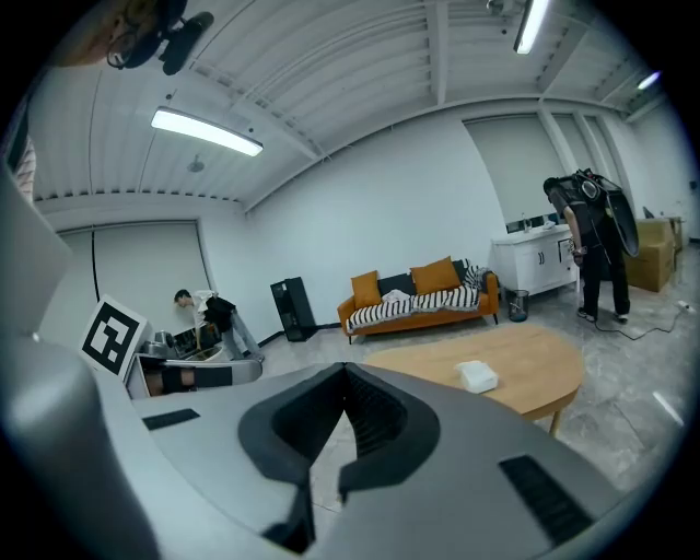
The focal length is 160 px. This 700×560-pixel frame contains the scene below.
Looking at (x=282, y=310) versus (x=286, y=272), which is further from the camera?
(x=286, y=272)

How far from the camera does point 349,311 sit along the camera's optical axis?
202.0cm

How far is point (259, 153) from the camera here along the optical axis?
1.824 m

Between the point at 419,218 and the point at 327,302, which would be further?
the point at 327,302

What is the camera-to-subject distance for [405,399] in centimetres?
6.7

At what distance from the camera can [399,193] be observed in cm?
197.3

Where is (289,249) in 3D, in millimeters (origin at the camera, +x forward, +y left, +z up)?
(2808, 977, 621)

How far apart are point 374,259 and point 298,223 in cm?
142.6

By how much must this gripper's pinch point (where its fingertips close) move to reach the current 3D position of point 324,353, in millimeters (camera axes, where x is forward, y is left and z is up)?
(1900, 251, -821)

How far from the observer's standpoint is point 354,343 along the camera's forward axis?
2038 mm

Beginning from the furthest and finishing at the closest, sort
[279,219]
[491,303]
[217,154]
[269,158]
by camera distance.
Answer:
[279,219], [269,158], [217,154], [491,303]

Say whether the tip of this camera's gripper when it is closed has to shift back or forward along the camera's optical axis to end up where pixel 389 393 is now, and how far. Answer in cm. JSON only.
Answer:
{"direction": "back", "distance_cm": 3.5}

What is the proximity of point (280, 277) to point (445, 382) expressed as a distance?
2.994 meters

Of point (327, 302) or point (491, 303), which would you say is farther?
point (327, 302)

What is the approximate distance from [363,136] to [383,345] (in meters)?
2.717

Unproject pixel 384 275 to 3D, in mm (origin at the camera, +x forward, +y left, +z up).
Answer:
(2294, -561, 140)

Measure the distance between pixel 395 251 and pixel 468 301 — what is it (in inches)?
44.58

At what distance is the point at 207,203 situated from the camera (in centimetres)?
225.2

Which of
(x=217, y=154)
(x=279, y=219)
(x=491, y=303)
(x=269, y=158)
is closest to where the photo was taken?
(x=491, y=303)

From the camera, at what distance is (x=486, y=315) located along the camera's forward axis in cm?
153.5

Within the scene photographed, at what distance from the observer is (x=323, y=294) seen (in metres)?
2.738

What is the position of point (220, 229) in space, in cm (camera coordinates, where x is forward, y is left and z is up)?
(248.4, 222.9, 100.6)

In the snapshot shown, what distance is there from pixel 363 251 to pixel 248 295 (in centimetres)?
222.7

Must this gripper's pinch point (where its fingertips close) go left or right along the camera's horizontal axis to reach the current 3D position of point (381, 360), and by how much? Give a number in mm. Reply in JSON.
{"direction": "right", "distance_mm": 195}

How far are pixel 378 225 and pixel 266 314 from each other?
2.629 meters

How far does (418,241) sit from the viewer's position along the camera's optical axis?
6.646 feet

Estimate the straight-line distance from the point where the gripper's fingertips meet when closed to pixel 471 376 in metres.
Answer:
0.584
